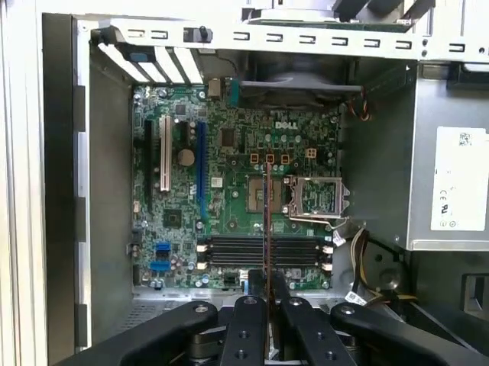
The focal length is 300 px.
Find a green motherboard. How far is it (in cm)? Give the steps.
Position in the image: (202, 149)
Endpoints: (233, 287), (235, 108)
Span in the image = sqrt((235 - 233)^2 + (287 - 108)^2) = 179 px
Real span: about 21.8 cm
Distance from the camera = focal length * real span / span in the image = 300 * 21.8 / 179 = 36.5 cm
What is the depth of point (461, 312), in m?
0.285
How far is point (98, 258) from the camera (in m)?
0.276
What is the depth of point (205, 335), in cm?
10.1
